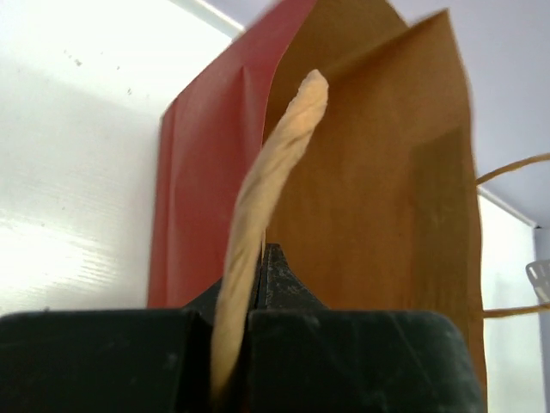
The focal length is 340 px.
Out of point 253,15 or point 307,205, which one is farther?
point 253,15

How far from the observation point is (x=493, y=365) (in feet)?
1.959

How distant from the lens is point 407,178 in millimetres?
248

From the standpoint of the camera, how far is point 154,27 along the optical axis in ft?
1.285

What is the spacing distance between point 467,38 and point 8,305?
0.560 meters

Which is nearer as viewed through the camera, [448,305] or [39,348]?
[39,348]

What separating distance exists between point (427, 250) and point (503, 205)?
24.89 inches

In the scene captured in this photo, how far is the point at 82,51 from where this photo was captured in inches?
13.57

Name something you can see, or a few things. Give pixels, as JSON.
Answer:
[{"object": "thin twisted tan cord handle", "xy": [277, 159]}]

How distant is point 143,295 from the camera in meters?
0.328

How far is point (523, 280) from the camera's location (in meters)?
0.712

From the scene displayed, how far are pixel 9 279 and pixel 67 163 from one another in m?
0.113

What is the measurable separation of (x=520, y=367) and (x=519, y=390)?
1.57 inches

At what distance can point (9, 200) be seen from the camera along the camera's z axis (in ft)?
0.947

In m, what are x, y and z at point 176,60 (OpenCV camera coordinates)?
(-0.120, -0.179, 0.398)

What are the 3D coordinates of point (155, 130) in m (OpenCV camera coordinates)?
(-0.134, -0.089, 0.369)

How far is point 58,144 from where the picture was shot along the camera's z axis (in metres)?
0.316

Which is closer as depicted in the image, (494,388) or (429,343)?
(429,343)
